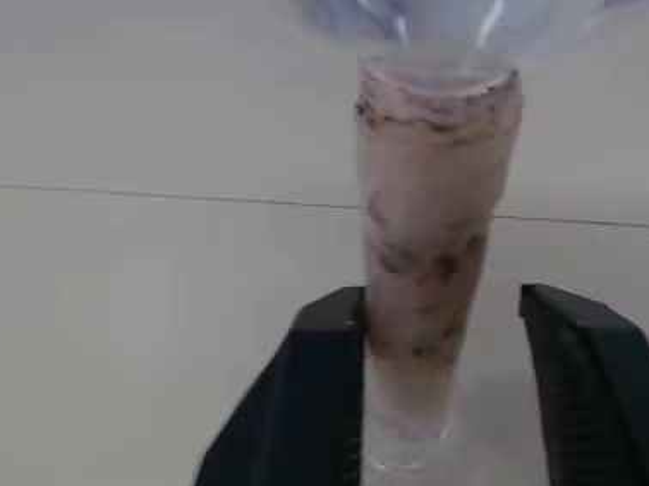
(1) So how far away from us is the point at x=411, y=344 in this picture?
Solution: Approximately 91mm.
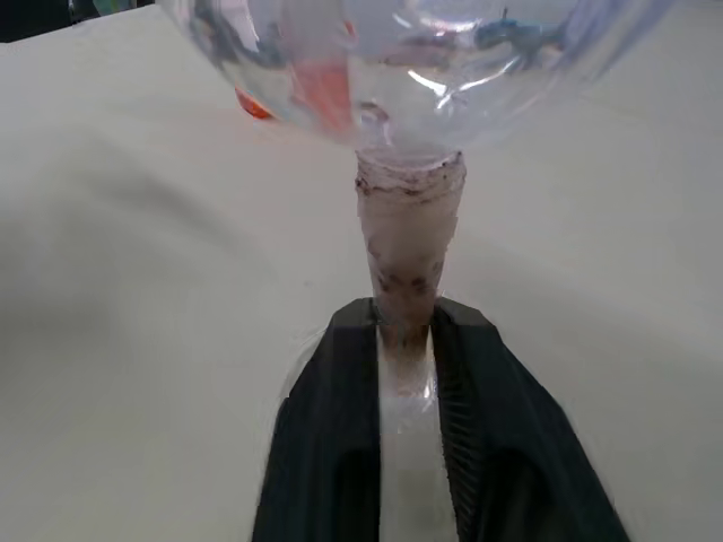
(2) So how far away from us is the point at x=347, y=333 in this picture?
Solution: Approximately 75mm.
